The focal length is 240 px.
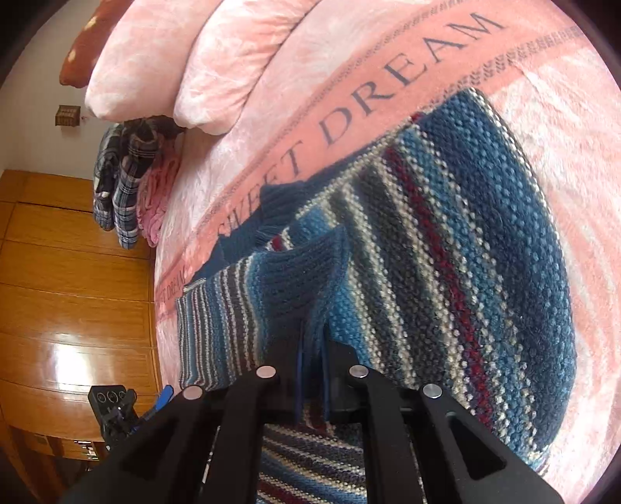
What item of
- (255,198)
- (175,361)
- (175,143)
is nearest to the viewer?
(255,198)

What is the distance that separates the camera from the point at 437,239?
9.5 centimetres

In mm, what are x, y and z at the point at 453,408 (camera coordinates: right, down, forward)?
(44, 45, 54)

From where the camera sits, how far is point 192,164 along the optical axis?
0.545 metres

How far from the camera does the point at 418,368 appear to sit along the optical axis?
10.0 cm

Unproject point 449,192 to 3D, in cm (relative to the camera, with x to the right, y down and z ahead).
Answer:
(6.0, -3.1, 8.8)

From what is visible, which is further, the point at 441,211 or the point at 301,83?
the point at 301,83

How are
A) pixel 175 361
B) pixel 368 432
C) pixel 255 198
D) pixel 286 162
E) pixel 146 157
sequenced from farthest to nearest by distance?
pixel 146 157
pixel 175 361
pixel 255 198
pixel 286 162
pixel 368 432

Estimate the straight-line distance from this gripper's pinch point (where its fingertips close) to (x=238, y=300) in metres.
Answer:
0.097

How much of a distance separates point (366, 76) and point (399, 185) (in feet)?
0.439

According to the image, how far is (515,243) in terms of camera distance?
65 mm

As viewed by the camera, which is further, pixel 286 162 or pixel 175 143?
pixel 175 143

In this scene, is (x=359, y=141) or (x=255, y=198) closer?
(x=359, y=141)

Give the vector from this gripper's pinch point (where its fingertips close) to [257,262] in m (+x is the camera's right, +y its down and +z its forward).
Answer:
(-0.043, -0.038, 0.055)

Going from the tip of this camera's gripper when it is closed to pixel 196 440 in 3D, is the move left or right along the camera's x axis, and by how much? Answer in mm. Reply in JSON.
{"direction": "left", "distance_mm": 35}

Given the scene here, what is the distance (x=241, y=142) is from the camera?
0.324 m

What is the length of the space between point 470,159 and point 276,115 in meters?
0.258

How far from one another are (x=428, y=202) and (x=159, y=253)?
2.897 feet

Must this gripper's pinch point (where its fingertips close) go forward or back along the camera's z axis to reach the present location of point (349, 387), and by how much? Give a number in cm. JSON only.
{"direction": "back", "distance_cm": 5.5}

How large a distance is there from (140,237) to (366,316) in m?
1.123

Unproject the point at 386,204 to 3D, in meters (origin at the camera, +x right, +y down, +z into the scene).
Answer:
(0.039, -0.031, 0.118)

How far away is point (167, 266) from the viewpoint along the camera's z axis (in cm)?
59.5

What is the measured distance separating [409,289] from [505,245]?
0.051 m

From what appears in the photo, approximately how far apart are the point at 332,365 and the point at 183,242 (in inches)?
19.49

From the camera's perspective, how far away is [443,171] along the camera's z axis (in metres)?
0.089

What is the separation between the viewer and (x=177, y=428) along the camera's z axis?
0.048 metres

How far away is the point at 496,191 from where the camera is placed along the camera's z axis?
0.070 m
